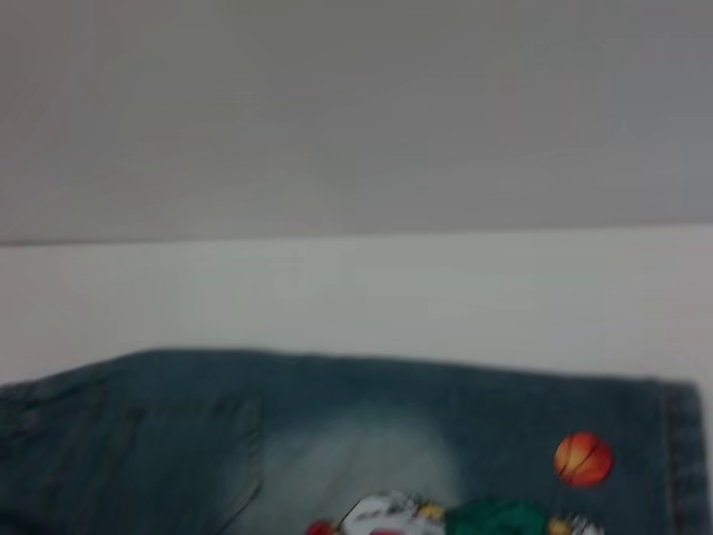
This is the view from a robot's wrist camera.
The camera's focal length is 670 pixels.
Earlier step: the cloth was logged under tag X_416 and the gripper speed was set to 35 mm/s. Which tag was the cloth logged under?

X_416

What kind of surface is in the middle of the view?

A plain white surface

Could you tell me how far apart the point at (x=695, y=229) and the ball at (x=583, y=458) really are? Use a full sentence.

The distance separating the point at (x=695, y=229) and the ball at (x=583, y=458) is roughly 17.0 centimetres.

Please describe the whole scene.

A piece of blue denim, which looks like a garment, lies on a plain white surface with a greyish wall-like area behind it. The denim has a faded patch, a small orange basketball design and part of a colourful picture cut off at the bottom edge. The image is rather blurry and dim.

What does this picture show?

It shows a blurry view of blue denim fabric with colourful designs on it, in front of a plain pale background.

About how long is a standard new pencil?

A standard new pencil is about 19 centimetres long.

